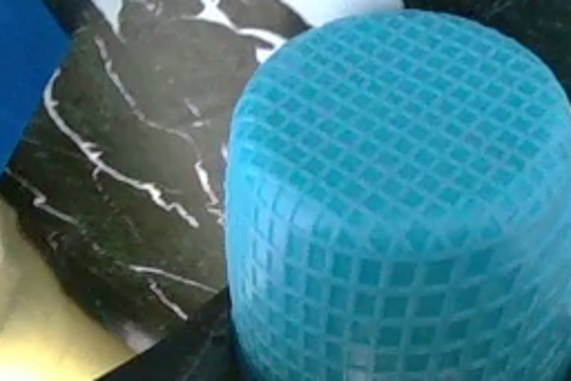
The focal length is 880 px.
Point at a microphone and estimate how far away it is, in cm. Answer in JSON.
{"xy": [404, 177], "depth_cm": 8.7}
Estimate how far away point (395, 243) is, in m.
0.085
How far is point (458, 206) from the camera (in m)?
0.085
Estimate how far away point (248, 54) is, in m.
0.117
